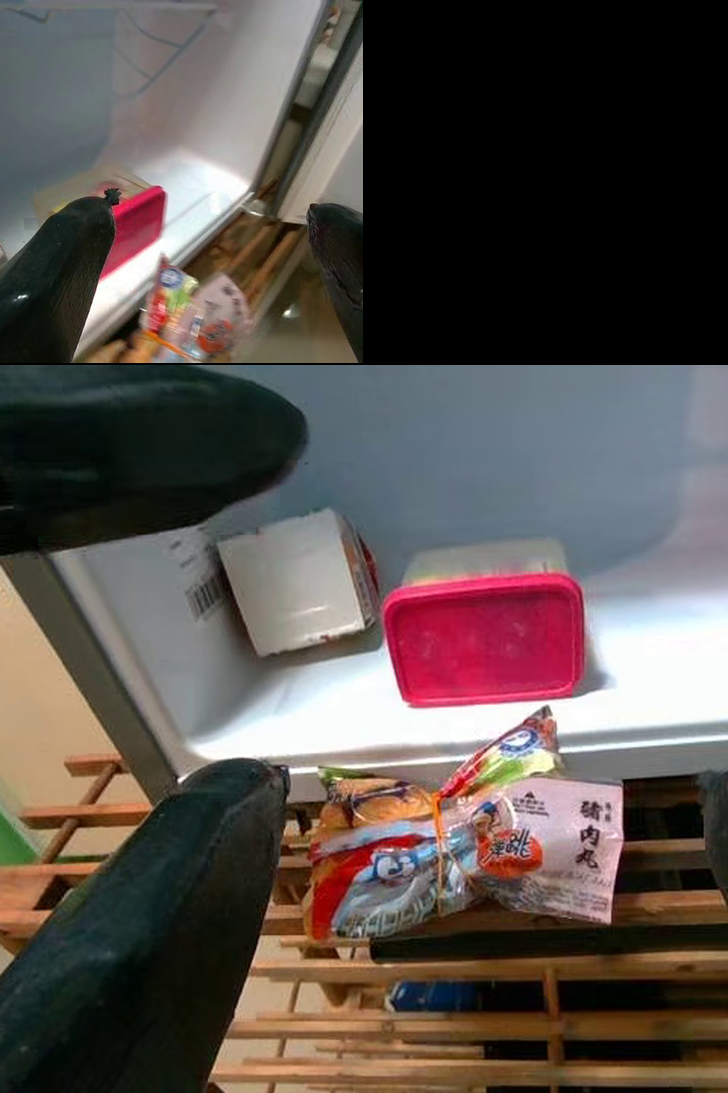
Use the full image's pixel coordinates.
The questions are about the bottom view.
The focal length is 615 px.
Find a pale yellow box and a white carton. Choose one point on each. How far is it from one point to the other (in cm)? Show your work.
Pale yellow box: at (483, 558), depth ≈ 31.2 cm
White carton: at (299, 577), depth ≈ 33.4 cm
Offset across the image ≈ 9.9 cm
Depth offset = 33.4 − 31.2 = 2.2 cm
Total distance = √(offset across the image² + depth offset²) = √(9.9² + 2.2²) = 10.1 cm
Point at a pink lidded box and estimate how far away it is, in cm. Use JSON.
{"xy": [486, 638], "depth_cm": 29.0}
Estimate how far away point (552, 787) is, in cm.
22.9
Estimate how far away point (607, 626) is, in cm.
33.9
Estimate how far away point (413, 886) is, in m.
0.22
